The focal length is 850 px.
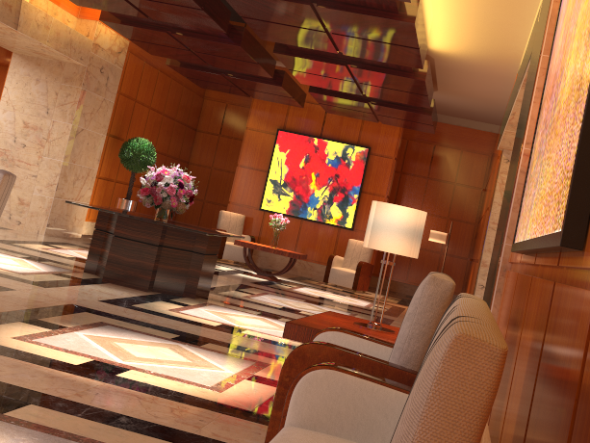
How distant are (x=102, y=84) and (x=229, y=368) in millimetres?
9425

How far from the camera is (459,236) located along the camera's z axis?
1913cm

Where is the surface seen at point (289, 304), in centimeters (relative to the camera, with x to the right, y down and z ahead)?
(-7, 106, 1110)

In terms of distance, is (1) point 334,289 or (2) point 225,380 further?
(1) point 334,289

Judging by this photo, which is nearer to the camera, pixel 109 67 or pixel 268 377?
pixel 268 377

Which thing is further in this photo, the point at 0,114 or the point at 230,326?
the point at 0,114

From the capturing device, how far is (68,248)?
40.0 ft

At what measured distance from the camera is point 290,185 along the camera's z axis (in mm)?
17609

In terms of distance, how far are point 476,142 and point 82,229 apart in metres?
9.11

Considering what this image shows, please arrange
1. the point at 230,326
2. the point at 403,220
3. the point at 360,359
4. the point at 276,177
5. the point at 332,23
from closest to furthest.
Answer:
the point at 360,359, the point at 403,220, the point at 230,326, the point at 332,23, the point at 276,177

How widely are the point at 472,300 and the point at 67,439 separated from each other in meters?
1.95

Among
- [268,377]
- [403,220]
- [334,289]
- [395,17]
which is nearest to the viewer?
[403,220]

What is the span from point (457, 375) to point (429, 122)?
13962mm

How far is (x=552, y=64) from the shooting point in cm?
380

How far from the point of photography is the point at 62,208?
13.9 metres

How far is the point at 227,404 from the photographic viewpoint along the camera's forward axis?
4776 mm

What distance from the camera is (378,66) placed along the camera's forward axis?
11494mm

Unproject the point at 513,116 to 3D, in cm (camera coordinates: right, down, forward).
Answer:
(246, -118, 945)

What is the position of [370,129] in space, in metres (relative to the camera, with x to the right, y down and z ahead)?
(1.54, -1.89, 17.41)

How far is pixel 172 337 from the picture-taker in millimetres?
6599

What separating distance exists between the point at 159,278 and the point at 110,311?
2.05m

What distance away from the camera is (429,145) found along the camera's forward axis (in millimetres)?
19336

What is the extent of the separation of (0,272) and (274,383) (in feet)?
12.1
